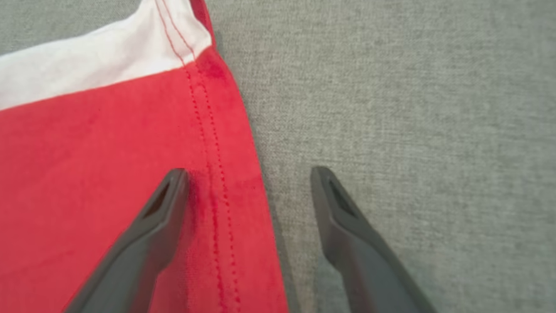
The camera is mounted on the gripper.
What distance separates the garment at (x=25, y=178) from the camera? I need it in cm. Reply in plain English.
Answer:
Relative to the camera, the garment at (x=25, y=178) sits at a depth of 11.5 cm.
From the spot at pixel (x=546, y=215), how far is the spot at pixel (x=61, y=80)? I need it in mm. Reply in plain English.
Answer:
Taking depth into account, the spot at pixel (x=546, y=215) and the spot at pixel (x=61, y=80) are 189 mm apart.
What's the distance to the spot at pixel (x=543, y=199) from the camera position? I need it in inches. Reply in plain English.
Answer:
Relative to the camera, the spot at pixel (x=543, y=199) sits at a depth of 4.1 in.
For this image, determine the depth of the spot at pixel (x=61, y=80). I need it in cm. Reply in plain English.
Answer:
Relative to the camera, the spot at pixel (x=61, y=80) sits at a depth of 12.8 cm.
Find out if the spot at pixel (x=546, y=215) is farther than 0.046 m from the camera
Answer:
yes
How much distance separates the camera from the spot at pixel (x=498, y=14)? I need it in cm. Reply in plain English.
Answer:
The z-distance from the camera to the spot at pixel (x=498, y=14) is 13.0 cm.
